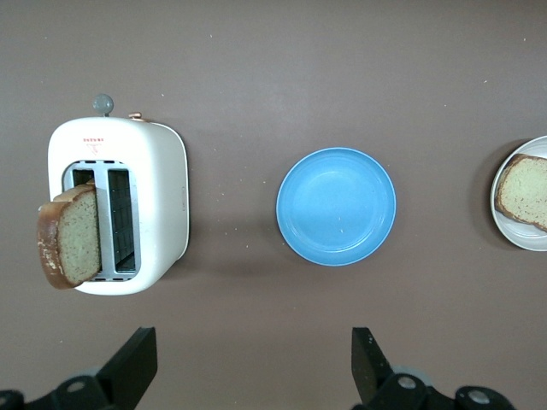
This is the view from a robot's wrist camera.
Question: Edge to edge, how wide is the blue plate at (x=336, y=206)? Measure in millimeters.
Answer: Roughly 201 mm.

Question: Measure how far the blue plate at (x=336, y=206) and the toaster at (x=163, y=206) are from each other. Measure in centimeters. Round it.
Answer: Roughly 28 cm.

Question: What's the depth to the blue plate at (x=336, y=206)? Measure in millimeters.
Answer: Roughly 563 mm.

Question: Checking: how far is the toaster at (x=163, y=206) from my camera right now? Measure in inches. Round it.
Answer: Roughly 17 in.

